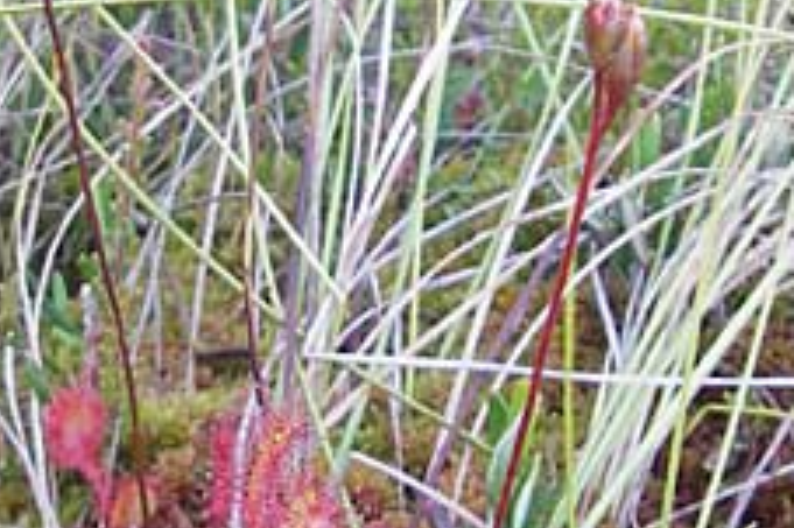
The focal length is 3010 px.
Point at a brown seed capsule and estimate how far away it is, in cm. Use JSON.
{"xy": [627, 57], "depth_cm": 35.2}
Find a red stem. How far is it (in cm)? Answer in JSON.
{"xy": [543, 333], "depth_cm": 38.5}
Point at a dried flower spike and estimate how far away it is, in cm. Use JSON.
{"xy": [613, 33], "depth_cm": 35.0}
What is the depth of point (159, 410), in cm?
51.9
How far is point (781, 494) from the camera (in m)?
0.507
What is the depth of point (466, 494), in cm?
50.0
